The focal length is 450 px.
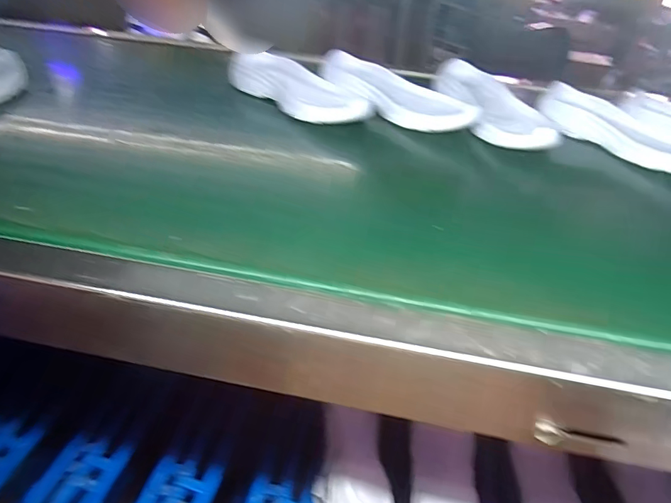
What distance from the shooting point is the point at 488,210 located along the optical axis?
59.8cm

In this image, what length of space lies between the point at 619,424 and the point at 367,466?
1.283 feet

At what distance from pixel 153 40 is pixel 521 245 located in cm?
128.0

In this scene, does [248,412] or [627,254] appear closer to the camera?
[627,254]

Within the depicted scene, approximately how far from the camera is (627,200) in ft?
1.701

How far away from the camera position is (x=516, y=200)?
0.585 metres

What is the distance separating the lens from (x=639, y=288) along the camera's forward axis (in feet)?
1.668

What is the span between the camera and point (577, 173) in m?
0.558

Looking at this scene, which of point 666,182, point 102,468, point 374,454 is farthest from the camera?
point 102,468

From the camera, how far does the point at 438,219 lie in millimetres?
612

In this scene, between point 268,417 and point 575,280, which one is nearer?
point 575,280

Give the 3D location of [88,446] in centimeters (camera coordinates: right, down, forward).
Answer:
(-35.9, 28.5, 67.4)

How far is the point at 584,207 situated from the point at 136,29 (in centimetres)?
148.9

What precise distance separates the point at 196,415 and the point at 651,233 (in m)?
0.667

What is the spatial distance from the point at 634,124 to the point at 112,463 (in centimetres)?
89.5

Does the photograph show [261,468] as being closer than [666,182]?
No

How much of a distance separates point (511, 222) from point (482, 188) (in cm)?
5.9

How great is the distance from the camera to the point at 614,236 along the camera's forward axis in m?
0.526

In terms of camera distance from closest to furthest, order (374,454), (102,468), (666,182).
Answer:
(666,182), (374,454), (102,468)

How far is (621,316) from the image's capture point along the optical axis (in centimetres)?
52.1

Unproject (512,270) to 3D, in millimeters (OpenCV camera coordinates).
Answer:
(239, 25, 593)

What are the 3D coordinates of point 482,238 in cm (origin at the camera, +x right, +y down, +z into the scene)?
(20.1, -1.8, 60.3)

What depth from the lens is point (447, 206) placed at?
0.608 metres
